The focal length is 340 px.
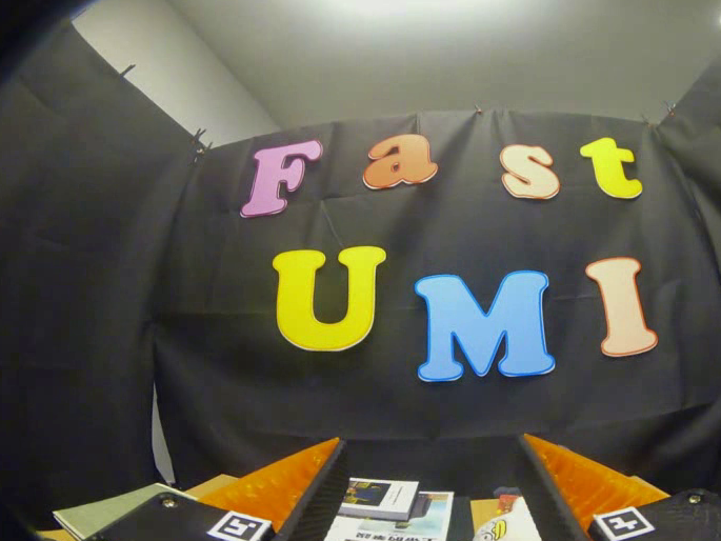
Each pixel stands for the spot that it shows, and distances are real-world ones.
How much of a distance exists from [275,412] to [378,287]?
506 millimetres

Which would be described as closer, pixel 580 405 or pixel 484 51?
pixel 580 405

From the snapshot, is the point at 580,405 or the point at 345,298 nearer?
the point at 580,405

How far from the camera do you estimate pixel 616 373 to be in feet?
2.152

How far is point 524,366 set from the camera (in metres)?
0.756

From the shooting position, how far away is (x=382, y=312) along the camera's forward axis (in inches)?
36.10

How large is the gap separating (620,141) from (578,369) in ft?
3.091

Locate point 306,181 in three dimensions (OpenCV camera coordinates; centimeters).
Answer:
(-19.2, -34.8, 114.5)

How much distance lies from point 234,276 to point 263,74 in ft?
6.768

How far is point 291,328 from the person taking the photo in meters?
0.966

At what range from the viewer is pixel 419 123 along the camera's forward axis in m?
1.135

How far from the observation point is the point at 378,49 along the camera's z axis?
1.877 metres

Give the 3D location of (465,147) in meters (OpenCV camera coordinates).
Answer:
(0.323, -0.473, 1.040)

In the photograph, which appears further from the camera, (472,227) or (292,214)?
(292,214)

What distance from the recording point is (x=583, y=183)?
2.894 ft

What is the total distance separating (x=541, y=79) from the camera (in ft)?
5.897

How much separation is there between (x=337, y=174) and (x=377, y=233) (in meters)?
0.306

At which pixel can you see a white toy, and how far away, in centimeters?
(514, 538), 32.3 centimeters
